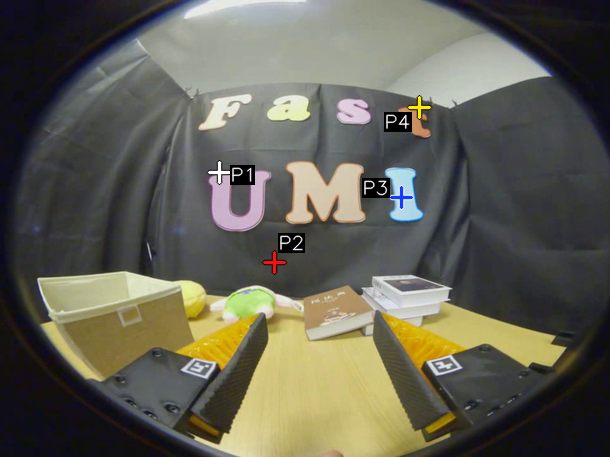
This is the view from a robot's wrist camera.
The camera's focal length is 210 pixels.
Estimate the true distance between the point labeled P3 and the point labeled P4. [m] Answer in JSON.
{"value_m": 0.792}
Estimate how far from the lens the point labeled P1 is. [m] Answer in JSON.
{"value_m": 0.948}
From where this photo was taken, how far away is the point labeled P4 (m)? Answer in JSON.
{"value_m": 0.984}
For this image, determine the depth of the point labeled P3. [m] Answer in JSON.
{"value_m": 0.932}
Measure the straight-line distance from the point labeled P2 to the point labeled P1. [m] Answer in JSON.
{"value_m": 0.576}
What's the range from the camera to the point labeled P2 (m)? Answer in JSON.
{"value_m": 0.928}
